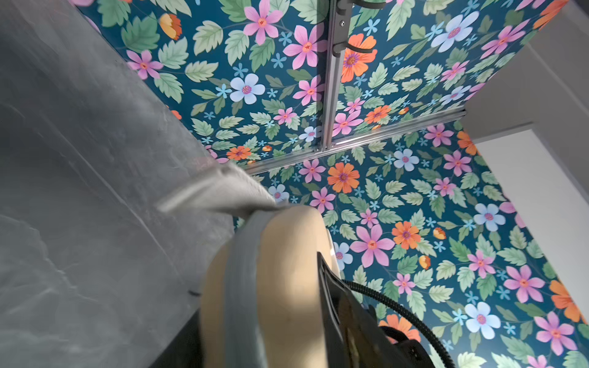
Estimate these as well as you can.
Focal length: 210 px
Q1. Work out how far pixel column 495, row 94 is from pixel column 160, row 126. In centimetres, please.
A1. 105.9 cm

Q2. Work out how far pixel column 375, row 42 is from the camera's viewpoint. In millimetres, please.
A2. 451 mm

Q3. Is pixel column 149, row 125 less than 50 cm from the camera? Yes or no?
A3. yes

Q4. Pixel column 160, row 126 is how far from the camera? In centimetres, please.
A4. 41.5 cm

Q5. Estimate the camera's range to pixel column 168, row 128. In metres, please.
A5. 0.443 m

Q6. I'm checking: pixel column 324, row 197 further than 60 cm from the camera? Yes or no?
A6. yes

